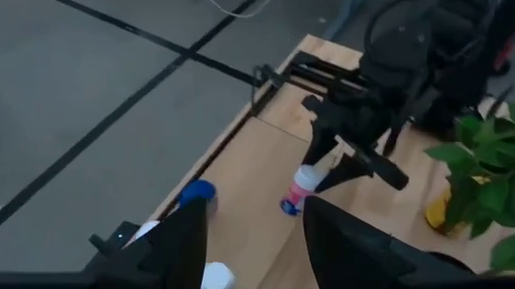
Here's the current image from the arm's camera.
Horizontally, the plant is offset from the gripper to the right.
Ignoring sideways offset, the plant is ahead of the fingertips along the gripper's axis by 15cm.
